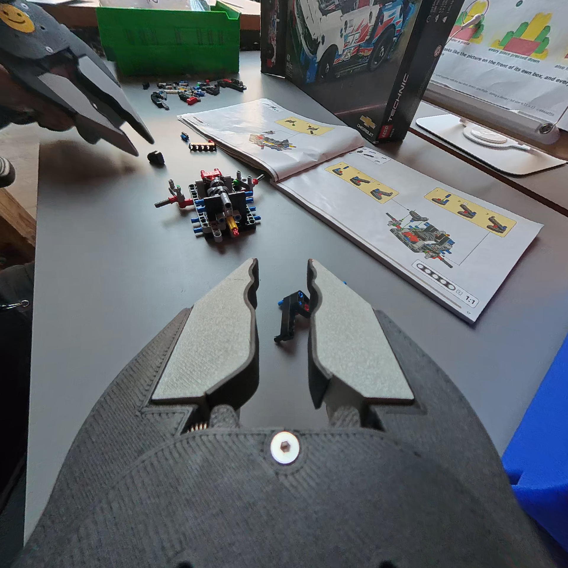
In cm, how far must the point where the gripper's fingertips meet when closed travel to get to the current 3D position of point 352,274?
10.3

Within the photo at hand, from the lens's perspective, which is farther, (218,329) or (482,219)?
(482,219)

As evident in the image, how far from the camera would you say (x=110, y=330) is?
18.2 centimetres

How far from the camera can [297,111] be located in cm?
47.3

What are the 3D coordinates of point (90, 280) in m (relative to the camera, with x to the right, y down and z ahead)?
(-0.169, -0.003, 0.208)

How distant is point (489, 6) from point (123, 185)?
1.813 ft

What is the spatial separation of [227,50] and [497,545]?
0.800 meters

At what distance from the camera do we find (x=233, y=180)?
286 millimetres

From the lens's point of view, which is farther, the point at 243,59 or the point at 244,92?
the point at 243,59

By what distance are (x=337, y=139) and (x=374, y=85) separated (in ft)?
0.353

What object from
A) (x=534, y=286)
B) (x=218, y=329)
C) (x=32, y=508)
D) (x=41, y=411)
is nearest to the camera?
(x=218, y=329)

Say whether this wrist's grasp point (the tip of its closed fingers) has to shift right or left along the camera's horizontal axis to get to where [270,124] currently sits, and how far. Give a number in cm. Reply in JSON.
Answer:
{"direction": "left", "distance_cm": 2.4}

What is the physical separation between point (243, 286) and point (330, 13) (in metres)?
0.575

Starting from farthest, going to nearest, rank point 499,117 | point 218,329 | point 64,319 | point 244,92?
1. point 244,92
2. point 499,117
3. point 64,319
4. point 218,329

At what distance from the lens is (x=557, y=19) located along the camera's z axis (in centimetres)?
29.1

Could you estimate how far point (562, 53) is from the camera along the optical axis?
29.0 cm

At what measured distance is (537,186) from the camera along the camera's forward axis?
358 mm

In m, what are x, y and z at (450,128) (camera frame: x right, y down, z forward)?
(0.323, -0.302, 0.463)

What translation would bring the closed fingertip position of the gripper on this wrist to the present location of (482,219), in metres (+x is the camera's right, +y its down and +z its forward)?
(0.242, -0.065, 0.136)

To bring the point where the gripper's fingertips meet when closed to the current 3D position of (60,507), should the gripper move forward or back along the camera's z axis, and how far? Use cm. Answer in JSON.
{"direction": "back", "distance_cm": 10.8}

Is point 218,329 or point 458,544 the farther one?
point 218,329

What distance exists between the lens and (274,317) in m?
0.198

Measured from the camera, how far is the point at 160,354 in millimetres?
75

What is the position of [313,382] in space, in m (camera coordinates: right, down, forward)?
(0.010, 0.033, 0.079)

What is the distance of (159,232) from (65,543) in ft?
0.819

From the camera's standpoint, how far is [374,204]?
0.962 ft

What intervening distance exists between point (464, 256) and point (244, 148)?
31.1 centimetres
